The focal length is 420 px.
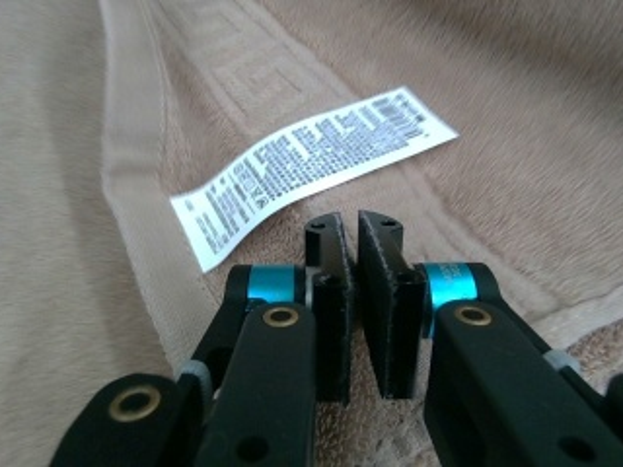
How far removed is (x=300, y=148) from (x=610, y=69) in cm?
12.3

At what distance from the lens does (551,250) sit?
13.8 cm

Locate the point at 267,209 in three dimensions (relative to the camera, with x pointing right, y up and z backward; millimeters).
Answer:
(-17, 9, -159)

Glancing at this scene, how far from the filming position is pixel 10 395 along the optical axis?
0.12 meters

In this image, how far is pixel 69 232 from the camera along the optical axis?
151 mm

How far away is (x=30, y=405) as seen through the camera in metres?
0.12

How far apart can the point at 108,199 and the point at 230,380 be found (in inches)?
4.78

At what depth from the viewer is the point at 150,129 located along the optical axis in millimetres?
183

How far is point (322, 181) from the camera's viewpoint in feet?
0.55

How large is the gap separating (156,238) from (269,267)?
76mm

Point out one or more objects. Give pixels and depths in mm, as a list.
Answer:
- label (312, 170): 169 mm
- towel (575, 125): 169 mm

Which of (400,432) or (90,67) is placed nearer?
(400,432)

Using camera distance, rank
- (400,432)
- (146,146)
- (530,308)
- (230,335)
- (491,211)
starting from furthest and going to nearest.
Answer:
1. (146,146)
2. (491,211)
3. (530,308)
4. (400,432)
5. (230,335)

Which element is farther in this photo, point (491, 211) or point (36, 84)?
point (36, 84)

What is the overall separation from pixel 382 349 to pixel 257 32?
183mm

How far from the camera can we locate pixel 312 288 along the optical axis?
3.29 inches

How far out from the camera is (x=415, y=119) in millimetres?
182

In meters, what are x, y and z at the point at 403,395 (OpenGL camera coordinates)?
(0.019, -0.034, -0.088)
